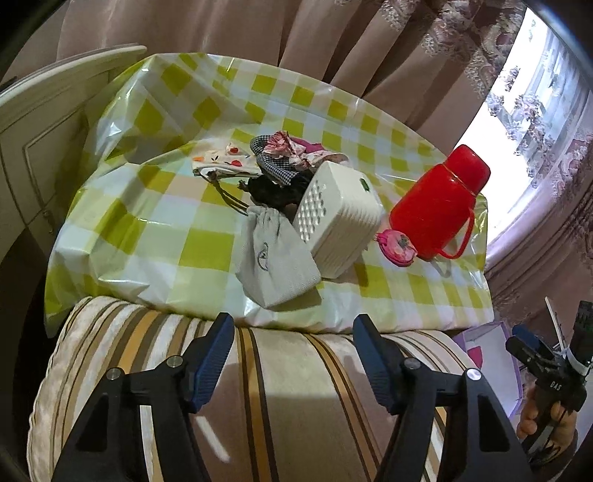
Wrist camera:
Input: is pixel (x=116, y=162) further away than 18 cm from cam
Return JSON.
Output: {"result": true}
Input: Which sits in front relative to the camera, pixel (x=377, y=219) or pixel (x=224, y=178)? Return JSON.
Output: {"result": "pixel (x=377, y=219)"}
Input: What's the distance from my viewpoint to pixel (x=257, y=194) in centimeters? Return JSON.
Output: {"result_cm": 30}
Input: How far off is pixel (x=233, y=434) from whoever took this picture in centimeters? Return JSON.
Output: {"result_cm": 10}
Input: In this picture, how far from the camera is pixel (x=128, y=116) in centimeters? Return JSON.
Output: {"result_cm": 21}
